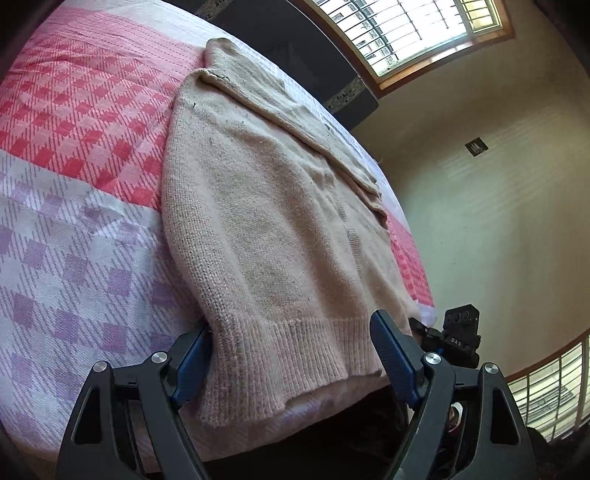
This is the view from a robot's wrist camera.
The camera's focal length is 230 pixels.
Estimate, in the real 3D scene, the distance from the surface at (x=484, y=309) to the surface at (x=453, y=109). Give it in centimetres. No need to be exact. 173
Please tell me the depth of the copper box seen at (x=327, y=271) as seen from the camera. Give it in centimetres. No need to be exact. Not found.
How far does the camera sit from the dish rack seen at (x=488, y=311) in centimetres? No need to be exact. No dish rack visible.
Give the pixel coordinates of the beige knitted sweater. (x=280, y=222)
